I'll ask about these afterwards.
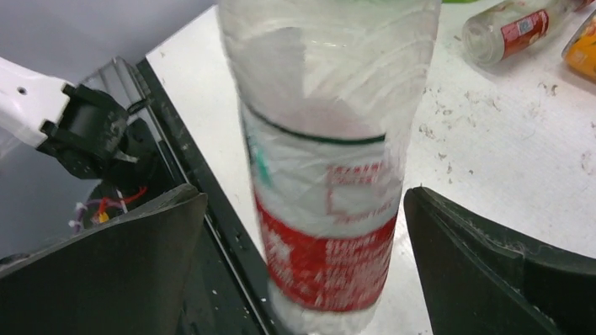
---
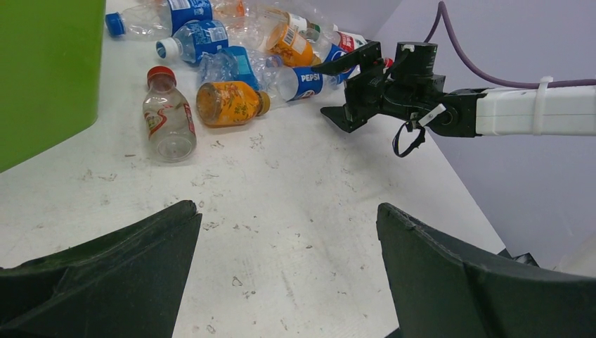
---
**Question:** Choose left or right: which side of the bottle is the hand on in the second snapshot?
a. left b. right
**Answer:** b. right

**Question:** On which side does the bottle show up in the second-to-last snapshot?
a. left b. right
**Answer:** b. right

